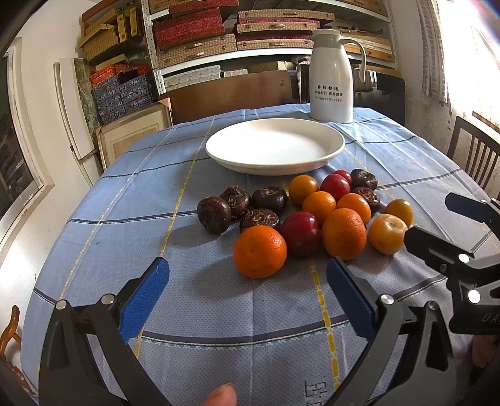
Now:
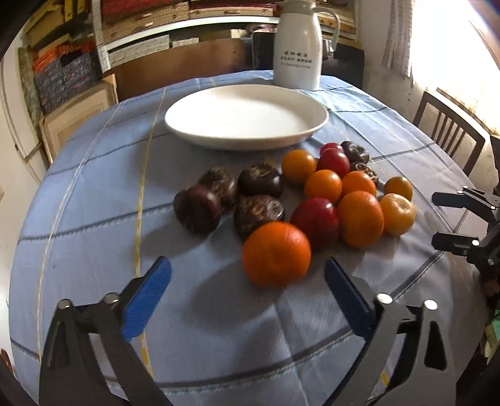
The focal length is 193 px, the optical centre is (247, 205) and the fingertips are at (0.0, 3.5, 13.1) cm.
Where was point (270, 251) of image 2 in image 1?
[251, 248]
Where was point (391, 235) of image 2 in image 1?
[382, 254]
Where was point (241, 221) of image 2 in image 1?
[243, 226]
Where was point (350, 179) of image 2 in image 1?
[343, 199]
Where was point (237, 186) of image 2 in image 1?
[250, 201]
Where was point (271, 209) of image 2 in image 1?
[268, 219]
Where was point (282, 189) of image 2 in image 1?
[285, 207]
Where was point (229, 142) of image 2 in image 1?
[252, 167]
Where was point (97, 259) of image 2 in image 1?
[133, 242]
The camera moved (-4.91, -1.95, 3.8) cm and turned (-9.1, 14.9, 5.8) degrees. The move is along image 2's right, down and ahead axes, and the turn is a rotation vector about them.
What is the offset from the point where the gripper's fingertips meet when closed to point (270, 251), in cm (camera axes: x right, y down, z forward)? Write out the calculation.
Same point in image 1: (251, 248)
Lens distortion: small
Corrected for the turn = (251, 248) rotated by (9.1, -14.9, -5.8) degrees = (203, 219)
Shift in x = 203 - 270 = -67 px
Pixels from centre = 203 - 247 = -44 px
Depth = (focal length * move right - pixels from centre * move ahead) / shift = (193 * (-4.91) - (-44) * 3.8) / (-67) = (-947.63 - (-167.2)) / (-67) = -780.43 / (-67) = 11.6 cm
Right of the camera = (x - centre x) * depth / focal length = (270 - 247) * 11.6 / 193 = 1.4 cm
Down from the camera = (y - centre y) * depth / focal length = (251 - 205) * 11.6 / 193 = 2.8 cm
From the fingertips = (right, down, depth) - fingertips = (1.4, 2.8, 11.6) - (0.0, 3.5, 13.1) = (1.4, -0.7, -1.5) cm
Would the fingertips close on that exact spot? yes
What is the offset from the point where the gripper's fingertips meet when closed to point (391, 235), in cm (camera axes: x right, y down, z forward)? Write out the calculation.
Same point in image 1: (382, 254)
Lens distortion: too large to triangulate
Estimated depth: about 15.0 cm
Right of the camera: about 14.3 cm
Down from the camera: about 3.0 cm
From the fingertips = (right, down, depth) - fingertips = (14.3, 3.0, 15.0) - (0.0, 3.5, 13.1) = (14.3, -0.5, 1.9) cm
Would the fingertips close on that exact spot? no
